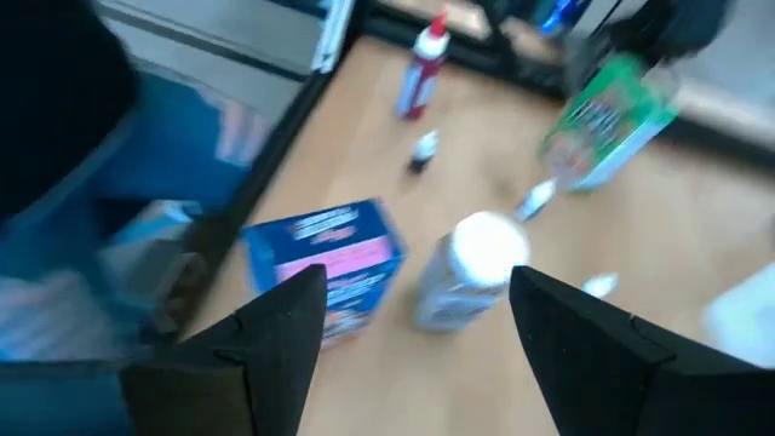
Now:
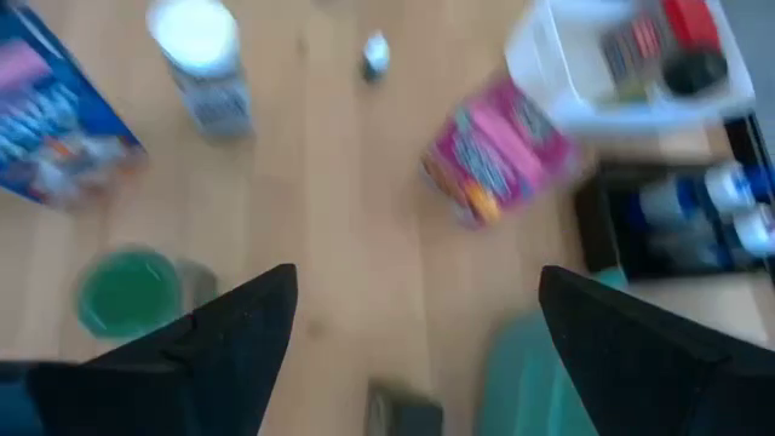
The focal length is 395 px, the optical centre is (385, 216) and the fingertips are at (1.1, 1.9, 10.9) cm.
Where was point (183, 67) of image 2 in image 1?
[466, 276]
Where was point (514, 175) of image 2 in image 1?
out of view
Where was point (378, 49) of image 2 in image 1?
[600, 287]
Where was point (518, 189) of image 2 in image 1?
out of view
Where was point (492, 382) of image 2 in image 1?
out of view
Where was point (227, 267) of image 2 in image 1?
out of view
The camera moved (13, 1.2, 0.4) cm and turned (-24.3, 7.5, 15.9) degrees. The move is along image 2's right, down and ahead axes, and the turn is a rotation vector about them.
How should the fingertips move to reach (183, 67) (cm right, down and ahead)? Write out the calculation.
Match in image 1: (466, 276)
Lens distortion: small
With the camera's turn undone = (466, 276) rotated by (24.3, -7.5, -15.9) degrees = (405, 90)
Shift in x = 405 − 183 = 222 px
Pixels from centre = 405 − 385 = 20 px
Depth = (focal length × move right − pixels from centre × move ahead) ÷ shift = (395 × 13 − 20 × 0.4) ÷ 222 = (5135 − 8) ÷ 222 = 5127 ÷ 222 = 23.1 cm
Right of the camera = (x − centre x) × depth ÷ focal length = (183 − 385) × 23.1 ÷ 395 = -11.8 cm
Down from the camera = (y − centre y) × depth ÷ focal length = (67 − 216) × 23.1 ÷ 395 = -8.7 cm
From the fingertips = (right, down, depth) − fingertips = (-11.8, -8.7, 23.1) − (1.1, 1.9, 10.9) = (-12.9, -10.6, 12.2) cm
Is that point where the fingertips would close? no
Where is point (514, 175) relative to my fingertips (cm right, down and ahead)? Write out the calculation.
Match in image 1: out of view, so can't triangulate
Depth by eye ≈ 24.0 cm
Right of the camera = (x − centre x) × depth ÷ focal length = (514 − 385) × 24.0 ÷ 395 = 7.8 cm
Down from the camera = (y − centre y) × depth ÷ focal length = (175 − 216) × 24.0 ÷ 395 = -2.5 cm
From the fingertips = (right, down, depth) − fingertips = (7.8, -2.5, 24.0) − (1.1, 1.9, 10.9) = (6.7, -4.4, 13.1) cm
Is that point where the fingertips would close? no
